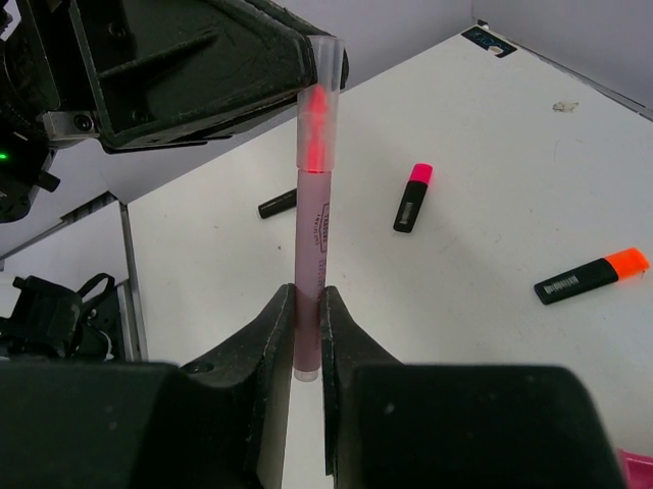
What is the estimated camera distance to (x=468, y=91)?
61.6 centimetres

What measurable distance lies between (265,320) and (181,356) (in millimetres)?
430

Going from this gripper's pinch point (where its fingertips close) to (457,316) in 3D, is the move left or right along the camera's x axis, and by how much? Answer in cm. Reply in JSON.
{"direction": "right", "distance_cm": 14.5}

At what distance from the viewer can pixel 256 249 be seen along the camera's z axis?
1.811ft

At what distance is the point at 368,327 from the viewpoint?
444 millimetres

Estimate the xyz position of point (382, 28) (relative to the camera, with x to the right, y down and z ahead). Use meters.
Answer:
(0.096, -0.387, 0.689)

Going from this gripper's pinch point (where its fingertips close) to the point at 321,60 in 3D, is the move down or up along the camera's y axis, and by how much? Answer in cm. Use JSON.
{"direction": "up", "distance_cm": 7.2}

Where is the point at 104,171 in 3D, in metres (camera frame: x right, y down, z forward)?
(-0.382, -0.135, 0.681)

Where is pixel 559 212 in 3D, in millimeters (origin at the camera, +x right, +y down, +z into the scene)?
(270, -44, 459)

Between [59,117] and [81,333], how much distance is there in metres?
0.401

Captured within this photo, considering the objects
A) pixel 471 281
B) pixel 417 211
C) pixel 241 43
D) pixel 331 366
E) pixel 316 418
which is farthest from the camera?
pixel 417 211

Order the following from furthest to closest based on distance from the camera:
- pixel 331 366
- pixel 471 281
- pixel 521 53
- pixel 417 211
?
pixel 521 53 → pixel 417 211 → pixel 471 281 → pixel 331 366

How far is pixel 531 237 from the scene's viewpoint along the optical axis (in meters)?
0.451

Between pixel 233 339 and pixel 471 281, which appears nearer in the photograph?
pixel 233 339

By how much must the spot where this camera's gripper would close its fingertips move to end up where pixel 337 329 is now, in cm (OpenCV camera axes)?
(0.9, 0.3, -5.0)

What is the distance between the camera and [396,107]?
64.0cm

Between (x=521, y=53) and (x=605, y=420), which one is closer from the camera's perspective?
(x=605, y=420)

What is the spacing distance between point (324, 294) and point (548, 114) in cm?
55.3

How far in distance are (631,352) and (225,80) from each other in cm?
41.6

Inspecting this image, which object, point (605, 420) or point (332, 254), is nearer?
point (605, 420)

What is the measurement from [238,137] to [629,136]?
58.8 centimetres

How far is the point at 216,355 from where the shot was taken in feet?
0.271

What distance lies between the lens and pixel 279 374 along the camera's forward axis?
0.094 metres

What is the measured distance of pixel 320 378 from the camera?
0.427 metres

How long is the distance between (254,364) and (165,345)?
47.6 centimetres

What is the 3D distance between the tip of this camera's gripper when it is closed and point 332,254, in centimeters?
36.4

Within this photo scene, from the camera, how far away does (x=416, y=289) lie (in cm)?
45.4
